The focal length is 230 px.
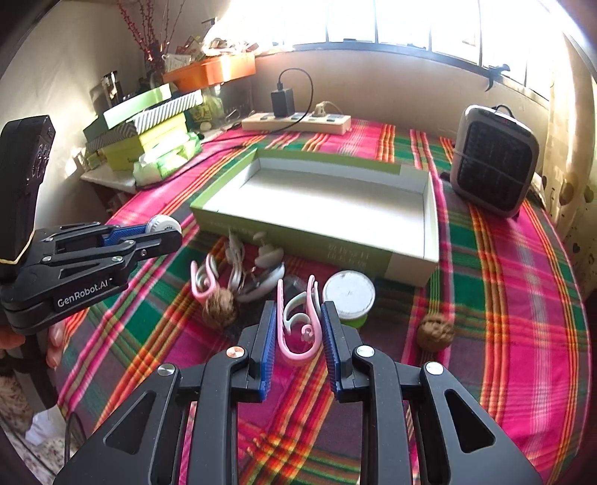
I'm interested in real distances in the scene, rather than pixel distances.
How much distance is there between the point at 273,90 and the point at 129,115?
42.5cm

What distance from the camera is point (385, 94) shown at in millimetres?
464

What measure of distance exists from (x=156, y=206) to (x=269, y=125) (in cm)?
31.2

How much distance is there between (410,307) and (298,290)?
91 mm

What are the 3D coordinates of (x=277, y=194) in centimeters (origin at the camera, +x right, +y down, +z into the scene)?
(-2.4, -7.0, 27.9)

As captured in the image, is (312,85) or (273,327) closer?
(273,327)

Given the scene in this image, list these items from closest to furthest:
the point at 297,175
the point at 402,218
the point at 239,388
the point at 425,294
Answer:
the point at 239,388 < the point at 425,294 < the point at 402,218 < the point at 297,175

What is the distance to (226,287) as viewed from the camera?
0.193m

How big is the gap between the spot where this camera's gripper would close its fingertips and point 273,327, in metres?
0.031

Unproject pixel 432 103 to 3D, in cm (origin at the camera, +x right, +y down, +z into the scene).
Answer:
(34.3, -37.1, 41.7)

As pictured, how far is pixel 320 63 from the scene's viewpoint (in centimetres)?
47.6

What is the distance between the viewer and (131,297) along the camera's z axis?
192 millimetres

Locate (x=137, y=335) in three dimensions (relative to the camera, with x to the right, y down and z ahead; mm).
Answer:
(-145, 78, 163)

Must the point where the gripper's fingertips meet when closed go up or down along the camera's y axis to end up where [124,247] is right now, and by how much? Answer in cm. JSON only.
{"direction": "up", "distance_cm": 3.8}

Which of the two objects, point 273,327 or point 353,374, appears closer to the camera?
point 353,374

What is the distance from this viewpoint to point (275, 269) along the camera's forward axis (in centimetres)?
17.2

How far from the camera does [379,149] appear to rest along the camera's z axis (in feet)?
1.197

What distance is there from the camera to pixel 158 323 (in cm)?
17.1

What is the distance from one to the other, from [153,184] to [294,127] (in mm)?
313

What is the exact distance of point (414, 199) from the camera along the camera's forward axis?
0.250m

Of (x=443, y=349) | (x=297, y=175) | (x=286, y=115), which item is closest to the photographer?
(x=443, y=349)

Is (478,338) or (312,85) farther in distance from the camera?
(312,85)

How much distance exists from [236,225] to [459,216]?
25.8 cm

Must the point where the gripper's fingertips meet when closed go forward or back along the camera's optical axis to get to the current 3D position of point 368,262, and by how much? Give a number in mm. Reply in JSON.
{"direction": "forward", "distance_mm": 50}

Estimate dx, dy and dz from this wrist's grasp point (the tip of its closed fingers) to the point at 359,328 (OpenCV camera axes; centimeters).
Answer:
(4.5, 2.1, 2.8)

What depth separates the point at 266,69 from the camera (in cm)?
53.6

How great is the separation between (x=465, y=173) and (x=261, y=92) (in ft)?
2.088
